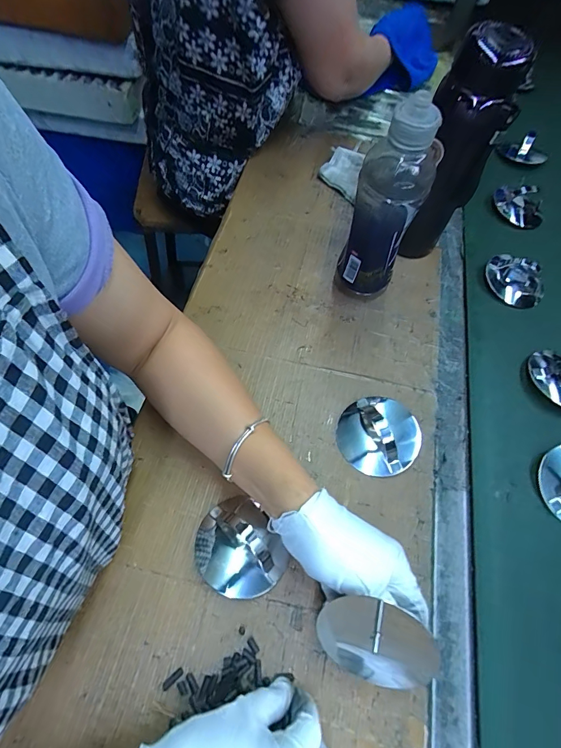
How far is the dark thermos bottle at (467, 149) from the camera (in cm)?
47.0
